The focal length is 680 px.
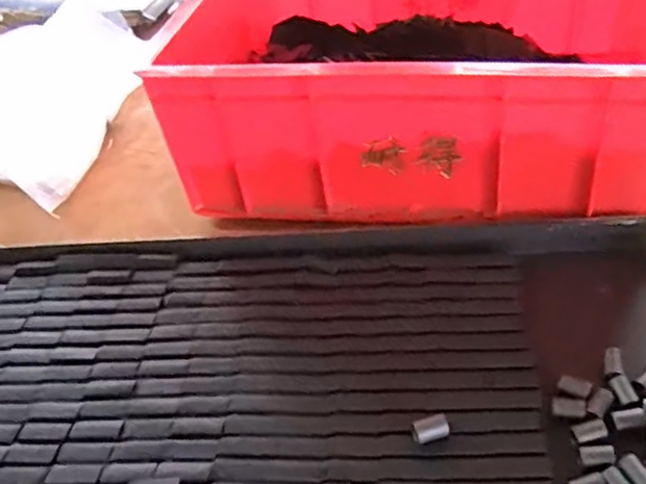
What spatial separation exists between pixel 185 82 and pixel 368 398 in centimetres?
25.9

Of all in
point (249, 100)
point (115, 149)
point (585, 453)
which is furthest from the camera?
point (115, 149)

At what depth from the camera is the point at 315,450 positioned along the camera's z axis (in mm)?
416

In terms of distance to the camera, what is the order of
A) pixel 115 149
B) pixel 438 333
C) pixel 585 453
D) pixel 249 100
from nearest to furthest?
pixel 585 453
pixel 438 333
pixel 249 100
pixel 115 149

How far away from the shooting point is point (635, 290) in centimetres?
48.3

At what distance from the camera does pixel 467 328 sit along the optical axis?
461mm

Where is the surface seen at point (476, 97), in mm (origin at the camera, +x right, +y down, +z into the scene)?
(107, -101, 465)

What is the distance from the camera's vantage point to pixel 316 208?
1.876ft

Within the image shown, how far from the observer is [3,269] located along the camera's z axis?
1.902 feet

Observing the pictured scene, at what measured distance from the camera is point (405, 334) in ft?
1.54

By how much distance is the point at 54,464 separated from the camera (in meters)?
0.44

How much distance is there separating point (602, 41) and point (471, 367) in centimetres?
43.1

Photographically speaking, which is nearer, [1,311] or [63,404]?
[63,404]

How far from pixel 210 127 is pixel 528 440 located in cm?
32.3

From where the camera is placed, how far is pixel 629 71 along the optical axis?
429 mm

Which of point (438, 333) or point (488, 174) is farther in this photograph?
point (488, 174)

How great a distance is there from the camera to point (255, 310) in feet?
1.66

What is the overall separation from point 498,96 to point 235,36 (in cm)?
29.1

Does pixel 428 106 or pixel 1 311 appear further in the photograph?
pixel 1 311

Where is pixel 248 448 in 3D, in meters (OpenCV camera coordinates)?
(-0.044, 0.126, 0.424)

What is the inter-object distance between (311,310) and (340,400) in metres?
0.08

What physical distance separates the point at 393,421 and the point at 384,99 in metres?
0.22

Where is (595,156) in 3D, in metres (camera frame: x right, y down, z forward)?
(0.199, -0.062, 0.479)
